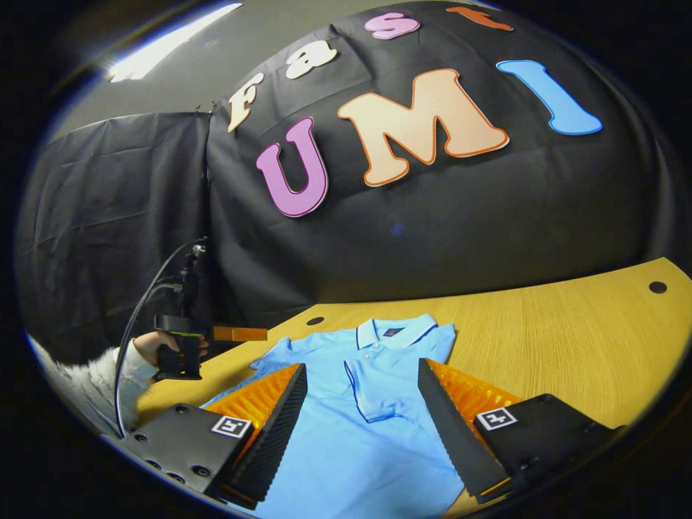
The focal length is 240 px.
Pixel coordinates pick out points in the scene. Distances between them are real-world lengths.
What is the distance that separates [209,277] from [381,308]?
75.3 cm

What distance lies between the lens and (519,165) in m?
0.344

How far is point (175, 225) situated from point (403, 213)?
90.0 centimetres

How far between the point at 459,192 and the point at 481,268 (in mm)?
204

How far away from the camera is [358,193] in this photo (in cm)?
57.6

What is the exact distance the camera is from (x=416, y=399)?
0.691ft

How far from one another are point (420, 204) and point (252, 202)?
1.967 ft

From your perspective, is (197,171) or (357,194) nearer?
(357,194)

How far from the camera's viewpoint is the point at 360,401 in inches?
9.18

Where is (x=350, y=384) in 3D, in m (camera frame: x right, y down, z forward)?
(0.004, 0.205, 0.289)

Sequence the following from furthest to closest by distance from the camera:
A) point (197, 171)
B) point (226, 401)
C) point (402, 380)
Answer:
1. point (197, 171)
2. point (402, 380)
3. point (226, 401)

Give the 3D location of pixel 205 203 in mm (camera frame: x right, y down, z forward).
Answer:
(-663, -300, 913)

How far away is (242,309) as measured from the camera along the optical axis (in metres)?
0.953

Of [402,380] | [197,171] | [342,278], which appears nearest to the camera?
[402,380]

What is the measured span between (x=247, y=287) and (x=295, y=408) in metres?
0.875

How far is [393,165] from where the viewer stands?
0.503 metres

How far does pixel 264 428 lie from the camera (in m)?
0.065

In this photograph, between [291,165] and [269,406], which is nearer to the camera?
[269,406]

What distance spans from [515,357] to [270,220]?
790 millimetres

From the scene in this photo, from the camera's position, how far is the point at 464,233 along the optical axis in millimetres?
465

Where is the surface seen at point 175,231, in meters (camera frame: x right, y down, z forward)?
(-0.724, -0.138, 0.774)

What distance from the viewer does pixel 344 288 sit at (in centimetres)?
69.9

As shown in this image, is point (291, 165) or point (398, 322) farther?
point (291, 165)
